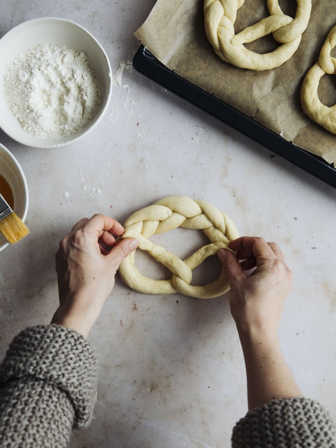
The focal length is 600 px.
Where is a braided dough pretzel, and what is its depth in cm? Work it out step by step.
Position in the image: (178, 268)
Edges: (122, 279), (225, 215)
Apparent span = sqrt((225 - 122)^2 + (279 - 215)^2) = 121 px
Actual span ≈ 17.7 cm
Depth = focal length * actual span / apparent span = 600 * 17.7 / 121 = 87.8 cm
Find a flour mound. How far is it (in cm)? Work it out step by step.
Position in the image: (52, 91)
Edges: (6, 67), (96, 112)
Apparent span = sqrt((96 - 6)^2 + (112 - 67)^2) = 101 px
Actual span ≈ 14.2 cm
Depth = focal length * actual span / apparent span = 600 * 14.2 / 101 = 84.4 cm
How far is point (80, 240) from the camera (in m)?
0.80
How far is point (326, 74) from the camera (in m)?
0.89
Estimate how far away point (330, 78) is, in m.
0.89
